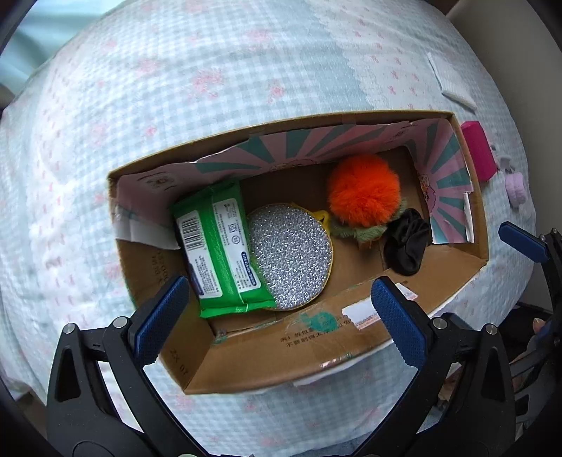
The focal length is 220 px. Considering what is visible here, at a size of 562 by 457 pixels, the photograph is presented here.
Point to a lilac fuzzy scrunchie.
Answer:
(515, 190)

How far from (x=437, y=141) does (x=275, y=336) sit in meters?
0.264

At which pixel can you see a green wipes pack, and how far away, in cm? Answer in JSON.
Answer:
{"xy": [218, 246], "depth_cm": 17.7}

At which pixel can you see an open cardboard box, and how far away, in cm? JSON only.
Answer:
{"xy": [351, 338], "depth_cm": 14.3}

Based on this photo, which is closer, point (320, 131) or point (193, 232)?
point (320, 131)

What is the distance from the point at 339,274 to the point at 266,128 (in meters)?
0.171

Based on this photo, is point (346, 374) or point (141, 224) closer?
point (141, 224)

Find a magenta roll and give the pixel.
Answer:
[479,151]

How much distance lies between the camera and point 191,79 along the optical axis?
0.221 meters

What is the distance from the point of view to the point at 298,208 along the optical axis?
215 millimetres

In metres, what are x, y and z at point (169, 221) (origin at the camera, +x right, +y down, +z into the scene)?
(-0.106, 0.005, 0.185)

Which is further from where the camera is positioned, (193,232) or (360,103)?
(360,103)

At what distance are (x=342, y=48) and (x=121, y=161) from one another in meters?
0.344

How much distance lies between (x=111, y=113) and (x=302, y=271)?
0.327m

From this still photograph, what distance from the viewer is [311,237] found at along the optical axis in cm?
21.3

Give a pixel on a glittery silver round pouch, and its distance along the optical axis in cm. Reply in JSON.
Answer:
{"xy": [292, 257], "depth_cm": 20.7}

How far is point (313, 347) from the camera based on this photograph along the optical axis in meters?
0.145

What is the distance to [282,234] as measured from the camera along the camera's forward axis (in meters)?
0.208

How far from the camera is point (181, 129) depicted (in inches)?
8.62

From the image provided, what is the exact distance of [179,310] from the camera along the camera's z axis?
95 millimetres

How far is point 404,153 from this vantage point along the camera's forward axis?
9.43 inches

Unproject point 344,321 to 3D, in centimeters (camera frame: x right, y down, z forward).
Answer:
(5.4, 9.1, 16.5)

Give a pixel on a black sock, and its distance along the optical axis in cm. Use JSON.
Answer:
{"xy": [407, 246], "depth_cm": 19.5}
